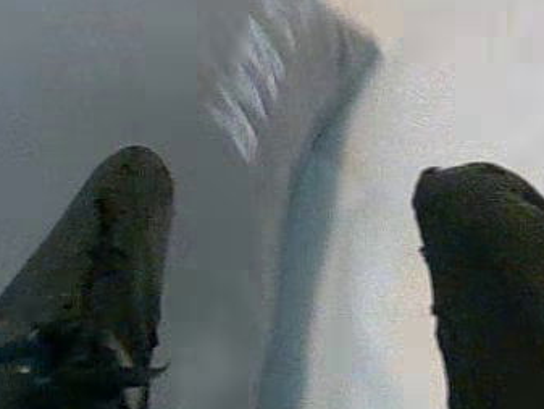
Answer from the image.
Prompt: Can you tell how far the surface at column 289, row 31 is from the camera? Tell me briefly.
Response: 0.294 meters or so.

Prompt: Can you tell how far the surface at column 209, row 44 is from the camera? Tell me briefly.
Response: 0.243 meters or so.

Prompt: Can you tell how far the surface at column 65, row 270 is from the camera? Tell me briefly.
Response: 0.071 meters or so.

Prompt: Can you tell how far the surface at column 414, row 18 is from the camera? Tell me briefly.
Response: 0.414 meters or so.

